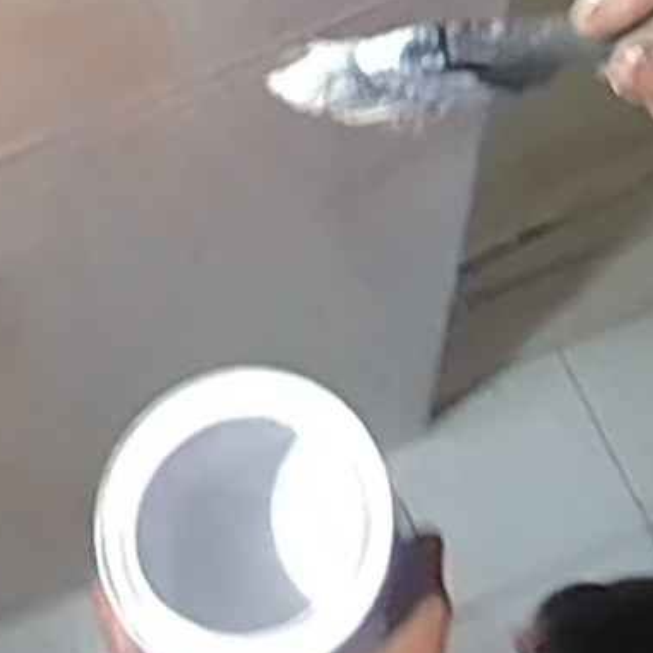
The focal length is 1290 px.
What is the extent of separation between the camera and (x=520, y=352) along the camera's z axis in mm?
1512

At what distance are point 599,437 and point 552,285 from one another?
0.185 m

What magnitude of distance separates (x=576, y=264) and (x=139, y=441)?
1108mm

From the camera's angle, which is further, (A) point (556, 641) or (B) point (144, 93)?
(A) point (556, 641)

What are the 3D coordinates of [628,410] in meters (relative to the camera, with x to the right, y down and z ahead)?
(0.353, 0.098, 1.508)

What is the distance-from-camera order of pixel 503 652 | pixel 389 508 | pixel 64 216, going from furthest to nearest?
1. pixel 503 652
2. pixel 64 216
3. pixel 389 508

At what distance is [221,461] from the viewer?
557mm

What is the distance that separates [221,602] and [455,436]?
3.179 ft

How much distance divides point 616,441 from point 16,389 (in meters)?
0.889

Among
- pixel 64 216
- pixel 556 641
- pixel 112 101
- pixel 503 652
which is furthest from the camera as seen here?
pixel 503 652

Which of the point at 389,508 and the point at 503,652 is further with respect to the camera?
the point at 503,652

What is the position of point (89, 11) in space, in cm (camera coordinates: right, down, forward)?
(-8.8, -11.7, 47.1)

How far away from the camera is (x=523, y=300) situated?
1.506m

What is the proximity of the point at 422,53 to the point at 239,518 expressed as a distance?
263 mm

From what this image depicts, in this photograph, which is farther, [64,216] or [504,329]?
[504,329]

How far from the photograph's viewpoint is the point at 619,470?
1.497m

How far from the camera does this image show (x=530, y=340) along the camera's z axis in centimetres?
151.4

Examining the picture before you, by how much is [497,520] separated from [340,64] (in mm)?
1160

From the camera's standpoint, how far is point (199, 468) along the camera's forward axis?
1.819 feet

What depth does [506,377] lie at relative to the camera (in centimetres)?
151.3

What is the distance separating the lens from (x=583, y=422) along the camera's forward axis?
1508 millimetres

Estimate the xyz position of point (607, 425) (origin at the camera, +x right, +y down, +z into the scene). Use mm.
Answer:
(329, 116, 1508)

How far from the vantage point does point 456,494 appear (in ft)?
4.855
